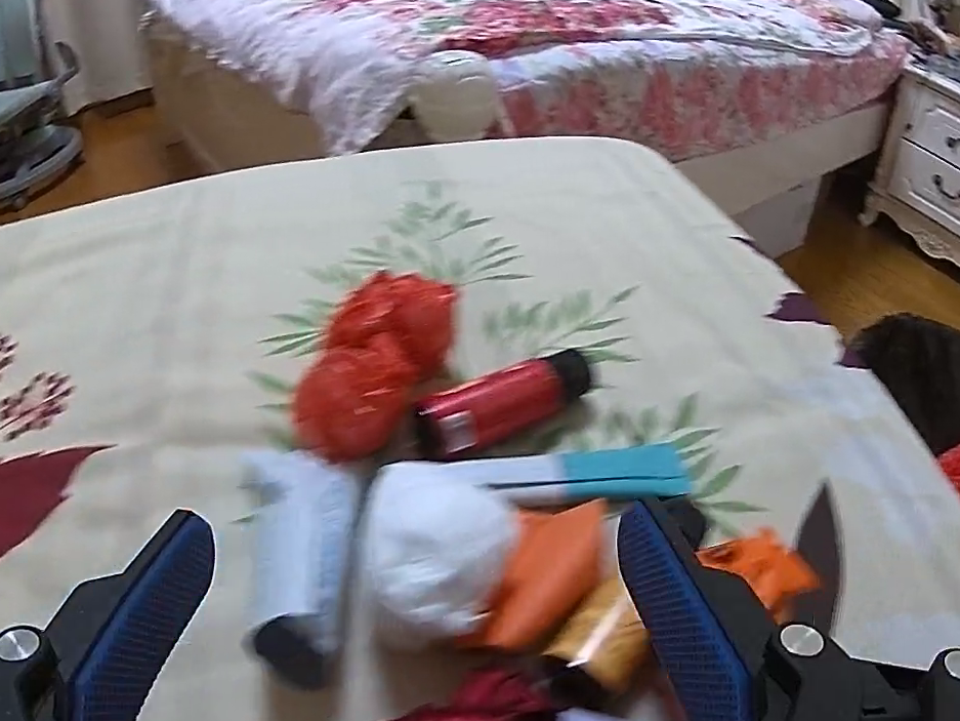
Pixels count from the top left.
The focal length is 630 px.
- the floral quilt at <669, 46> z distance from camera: 32 inches
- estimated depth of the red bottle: 8 inches
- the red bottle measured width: 1 inch
